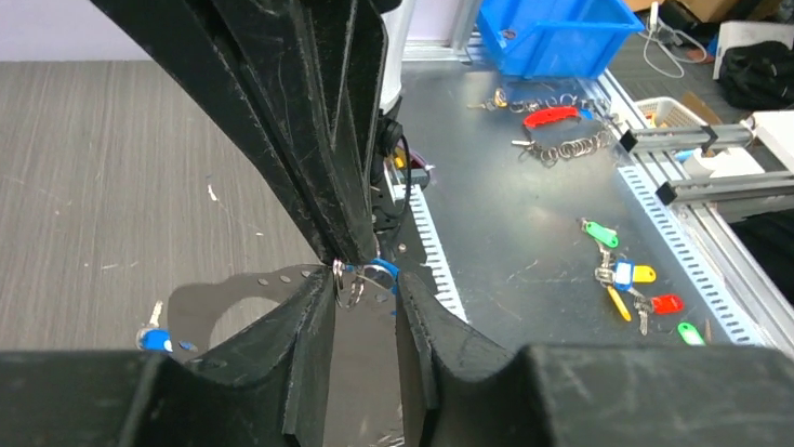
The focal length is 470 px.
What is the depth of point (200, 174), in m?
0.62
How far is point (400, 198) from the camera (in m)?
0.64
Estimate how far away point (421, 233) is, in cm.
61.4
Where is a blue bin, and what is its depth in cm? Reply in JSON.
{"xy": [557, 24], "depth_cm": 75.5}
